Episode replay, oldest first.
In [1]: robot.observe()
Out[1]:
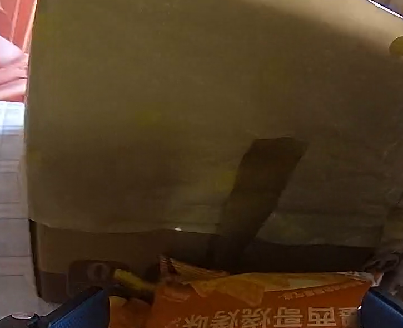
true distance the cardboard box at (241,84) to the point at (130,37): 4.6 cm
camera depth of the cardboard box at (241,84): 15.7 cm
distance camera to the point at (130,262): 22.2 cm
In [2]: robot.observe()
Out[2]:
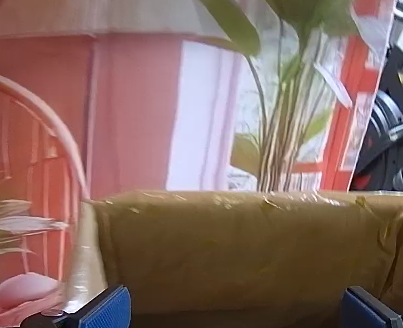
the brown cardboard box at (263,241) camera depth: 33.3 cm
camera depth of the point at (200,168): 56.4 cm
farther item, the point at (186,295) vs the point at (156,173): the point at (156,173)
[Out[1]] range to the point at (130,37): 13.8 cm
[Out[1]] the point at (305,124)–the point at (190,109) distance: 5.1 cm
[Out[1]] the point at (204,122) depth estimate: 16.7 cm
